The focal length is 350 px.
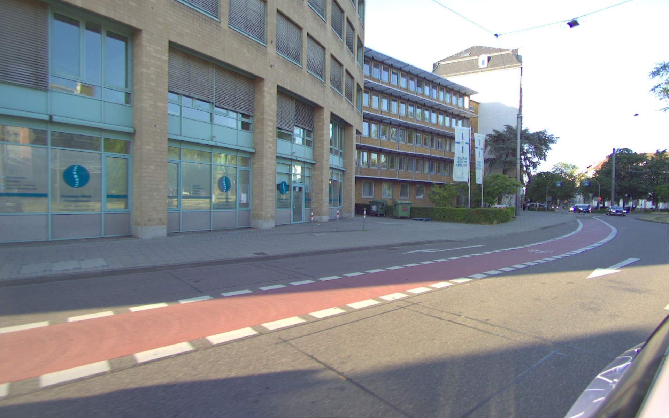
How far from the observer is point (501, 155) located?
4846 centimetres

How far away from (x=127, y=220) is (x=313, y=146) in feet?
38.3

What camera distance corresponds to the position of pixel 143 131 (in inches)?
459

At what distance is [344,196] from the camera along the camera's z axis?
86.2 ft

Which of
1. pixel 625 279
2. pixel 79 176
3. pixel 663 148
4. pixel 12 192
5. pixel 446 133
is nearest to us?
pixel 625 279

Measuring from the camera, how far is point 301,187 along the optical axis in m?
20.8

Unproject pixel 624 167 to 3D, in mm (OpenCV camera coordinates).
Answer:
(61423, -7492, 72093)

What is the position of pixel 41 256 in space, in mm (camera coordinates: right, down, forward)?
(-6928, 1181, 8305)

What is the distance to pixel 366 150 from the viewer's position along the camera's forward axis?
1452 inches

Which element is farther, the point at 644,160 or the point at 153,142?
the point at 644,160

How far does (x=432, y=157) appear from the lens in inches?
1702

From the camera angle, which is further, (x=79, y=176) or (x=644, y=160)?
(x=644, y=160)

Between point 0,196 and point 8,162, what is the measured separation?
0.93 m

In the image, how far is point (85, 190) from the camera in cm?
1109

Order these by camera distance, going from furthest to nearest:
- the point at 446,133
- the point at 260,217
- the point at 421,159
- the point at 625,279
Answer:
the point at 446,133, the point at 421,159, the point at 260,217, the point at 625,279

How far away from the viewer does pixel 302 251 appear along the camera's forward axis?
418 inches

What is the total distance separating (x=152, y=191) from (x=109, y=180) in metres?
1.36

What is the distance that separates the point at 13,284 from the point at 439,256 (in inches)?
397

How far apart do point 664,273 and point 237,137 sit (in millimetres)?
14917

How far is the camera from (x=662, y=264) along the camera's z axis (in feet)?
30.3

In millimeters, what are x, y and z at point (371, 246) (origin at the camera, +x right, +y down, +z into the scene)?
(1506, 1429, 12510)

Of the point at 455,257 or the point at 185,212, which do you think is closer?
the point at 455,257

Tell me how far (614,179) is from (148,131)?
84515 millimetres
